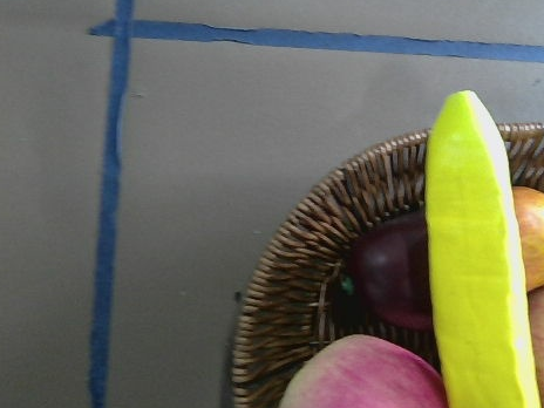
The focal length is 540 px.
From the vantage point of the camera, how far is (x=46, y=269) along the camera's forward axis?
0.968 feet

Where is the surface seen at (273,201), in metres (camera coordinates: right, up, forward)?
(0.001, 0.002, 0.304)

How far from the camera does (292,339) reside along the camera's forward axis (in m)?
0.287

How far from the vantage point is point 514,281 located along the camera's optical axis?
0.689ft

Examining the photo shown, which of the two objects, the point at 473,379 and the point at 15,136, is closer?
the point at 473,379

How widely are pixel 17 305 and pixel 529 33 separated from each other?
32.9 centimetres

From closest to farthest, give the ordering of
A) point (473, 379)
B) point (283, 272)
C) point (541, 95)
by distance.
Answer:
point (473, 379)
point (283, 272)
point (541, 95)

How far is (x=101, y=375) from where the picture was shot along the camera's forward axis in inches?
11.73

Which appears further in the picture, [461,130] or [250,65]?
[250,65]

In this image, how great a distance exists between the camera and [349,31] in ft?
1.008

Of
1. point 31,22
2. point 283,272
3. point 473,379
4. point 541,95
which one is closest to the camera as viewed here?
point 473,379

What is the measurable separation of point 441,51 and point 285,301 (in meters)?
0.171

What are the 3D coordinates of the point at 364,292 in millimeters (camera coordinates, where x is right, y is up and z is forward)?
(44, -42, 261)

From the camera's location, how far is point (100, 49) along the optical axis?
296mm

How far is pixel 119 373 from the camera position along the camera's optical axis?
0.299 metres

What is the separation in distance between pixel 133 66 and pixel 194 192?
0.254 feet

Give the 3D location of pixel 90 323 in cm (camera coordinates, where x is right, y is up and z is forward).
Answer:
(-9.6, -6.3, 29.7)

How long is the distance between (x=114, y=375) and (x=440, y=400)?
16.9 centimetres

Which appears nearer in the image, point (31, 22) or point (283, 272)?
point (283, 272)

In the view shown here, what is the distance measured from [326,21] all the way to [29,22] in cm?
16.3

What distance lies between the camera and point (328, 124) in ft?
1.006

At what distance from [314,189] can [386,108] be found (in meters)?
0.084

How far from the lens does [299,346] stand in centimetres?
29.0
